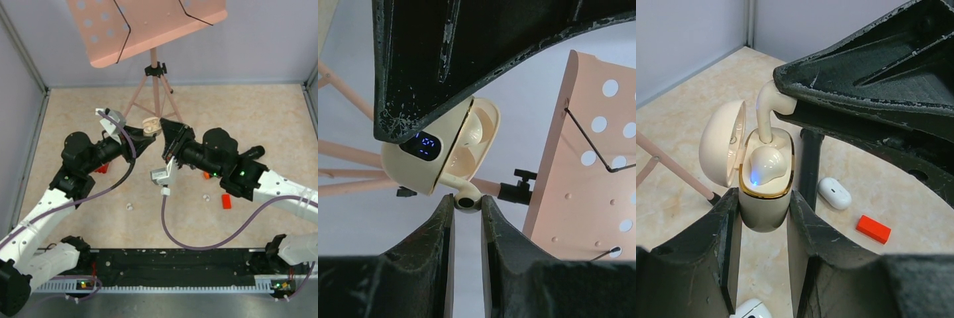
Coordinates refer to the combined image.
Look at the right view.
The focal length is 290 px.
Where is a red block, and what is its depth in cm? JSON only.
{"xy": [874, 228], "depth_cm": 46.9}
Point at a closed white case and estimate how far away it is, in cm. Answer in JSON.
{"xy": [835, 193], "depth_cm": 49.9}
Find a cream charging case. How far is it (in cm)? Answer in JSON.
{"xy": [764, 200], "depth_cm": 11.0}
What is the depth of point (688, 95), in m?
0.702
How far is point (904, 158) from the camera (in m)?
0.135
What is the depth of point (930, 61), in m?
0.126
